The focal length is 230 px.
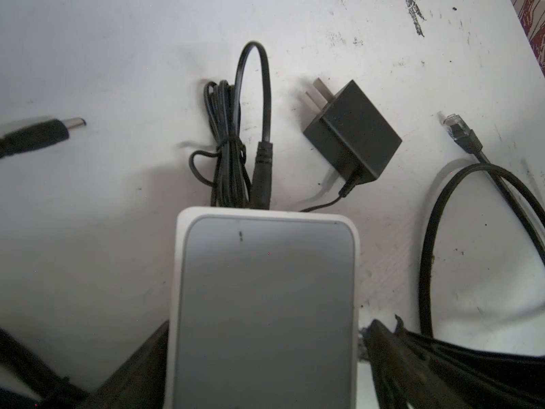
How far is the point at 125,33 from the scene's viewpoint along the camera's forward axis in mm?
115

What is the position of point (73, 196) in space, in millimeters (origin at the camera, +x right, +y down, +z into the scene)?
(-84, -3, 96)

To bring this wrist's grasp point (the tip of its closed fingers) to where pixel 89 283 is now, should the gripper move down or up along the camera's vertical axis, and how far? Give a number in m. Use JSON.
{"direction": "up", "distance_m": 0.019}

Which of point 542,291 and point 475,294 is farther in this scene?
point 542,291

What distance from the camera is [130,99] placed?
0.363 ft

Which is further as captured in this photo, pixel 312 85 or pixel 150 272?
pixel 312 85

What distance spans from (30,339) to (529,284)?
0.38 metres

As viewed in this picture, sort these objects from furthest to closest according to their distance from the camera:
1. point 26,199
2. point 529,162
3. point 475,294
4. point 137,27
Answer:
point 529,162 → point 475,294 → point 137,27 → point 26,199

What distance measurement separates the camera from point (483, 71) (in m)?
0.28

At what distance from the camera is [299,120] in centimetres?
15.0

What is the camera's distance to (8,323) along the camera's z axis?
0.08 m

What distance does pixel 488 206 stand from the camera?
0.23 metres

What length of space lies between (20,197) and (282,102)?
5.29 inches

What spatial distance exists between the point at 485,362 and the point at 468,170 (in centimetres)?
16.4

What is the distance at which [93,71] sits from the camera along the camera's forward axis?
106 mm

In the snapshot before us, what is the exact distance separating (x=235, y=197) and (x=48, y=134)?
79 mm

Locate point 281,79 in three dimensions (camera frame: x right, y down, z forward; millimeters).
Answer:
(6, -77, 150)

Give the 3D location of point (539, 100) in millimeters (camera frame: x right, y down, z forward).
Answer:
(386, -140, 331)

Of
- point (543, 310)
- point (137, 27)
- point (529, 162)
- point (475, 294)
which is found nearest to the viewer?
point (137, 27)

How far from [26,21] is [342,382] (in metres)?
0.19

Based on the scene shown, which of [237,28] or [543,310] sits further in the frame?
[543,310]

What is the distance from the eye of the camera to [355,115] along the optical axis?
133 millimetres

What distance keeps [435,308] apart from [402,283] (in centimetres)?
3.7

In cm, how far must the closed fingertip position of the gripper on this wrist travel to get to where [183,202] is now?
6.8

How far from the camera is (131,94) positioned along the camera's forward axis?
0.365 feet

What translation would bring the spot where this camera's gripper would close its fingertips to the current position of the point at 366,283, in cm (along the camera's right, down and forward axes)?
(6.3, -0.1, 5.6)

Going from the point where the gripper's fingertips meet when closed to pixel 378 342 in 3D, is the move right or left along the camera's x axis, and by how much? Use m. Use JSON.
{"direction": "right", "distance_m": 0.041}
